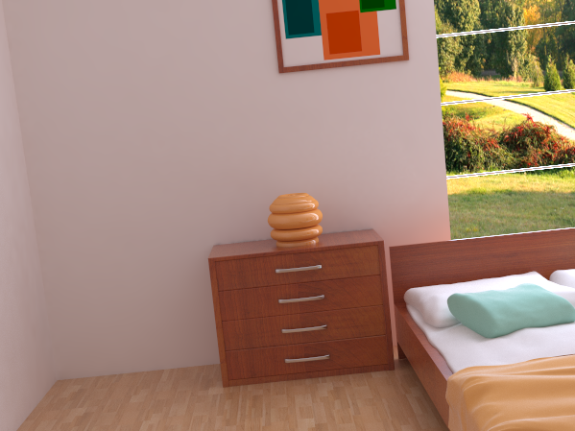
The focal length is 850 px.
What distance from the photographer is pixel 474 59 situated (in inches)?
249

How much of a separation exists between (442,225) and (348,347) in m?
0.84

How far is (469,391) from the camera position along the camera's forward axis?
262cm

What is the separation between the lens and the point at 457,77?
6.33 metres

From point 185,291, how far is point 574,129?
3.48m

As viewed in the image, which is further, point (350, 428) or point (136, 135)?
point (136, 135)

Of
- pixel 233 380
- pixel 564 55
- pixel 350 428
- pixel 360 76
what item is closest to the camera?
pixel 350 428

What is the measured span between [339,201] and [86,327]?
57.0 inches

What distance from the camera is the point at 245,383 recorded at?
3.98 metres

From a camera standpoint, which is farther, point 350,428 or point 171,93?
point 171,93

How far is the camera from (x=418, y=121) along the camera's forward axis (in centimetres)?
427

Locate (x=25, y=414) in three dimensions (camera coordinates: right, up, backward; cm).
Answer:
(-118, -90, -381)

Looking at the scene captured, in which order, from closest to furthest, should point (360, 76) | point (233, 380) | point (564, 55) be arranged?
point (233, 380) < point (360, 76) < point (564, 55)

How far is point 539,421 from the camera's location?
7.54ft

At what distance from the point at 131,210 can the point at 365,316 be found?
1291 mm

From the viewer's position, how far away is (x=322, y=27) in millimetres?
4206

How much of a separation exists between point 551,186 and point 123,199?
3524 mm

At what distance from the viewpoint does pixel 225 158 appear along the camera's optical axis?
14.0 feet

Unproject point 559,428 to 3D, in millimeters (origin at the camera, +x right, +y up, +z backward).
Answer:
(725, -569, -2255)

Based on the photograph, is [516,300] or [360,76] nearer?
[516,300]

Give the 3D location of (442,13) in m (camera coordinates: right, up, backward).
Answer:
(1.13, 1.47, -6.27)

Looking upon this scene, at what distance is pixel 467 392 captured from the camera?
8.62ft

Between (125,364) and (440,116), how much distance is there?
2042mm
